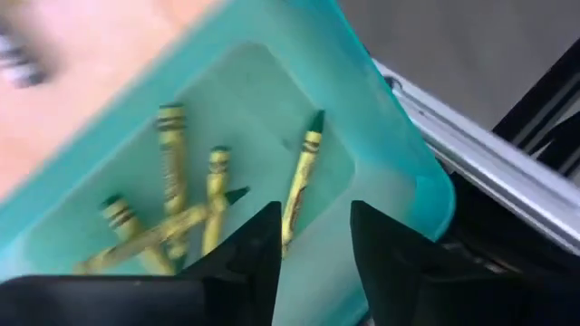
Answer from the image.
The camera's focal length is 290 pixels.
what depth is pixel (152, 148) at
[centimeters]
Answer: 14.8 cm.
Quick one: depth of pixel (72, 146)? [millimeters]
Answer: 139 mm.
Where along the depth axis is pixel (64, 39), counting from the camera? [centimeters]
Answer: 12.9 cm.
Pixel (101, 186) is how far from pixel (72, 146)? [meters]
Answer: 0.023 m.
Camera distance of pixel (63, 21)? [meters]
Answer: 0.127 m.
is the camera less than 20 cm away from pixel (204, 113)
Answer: Yes.
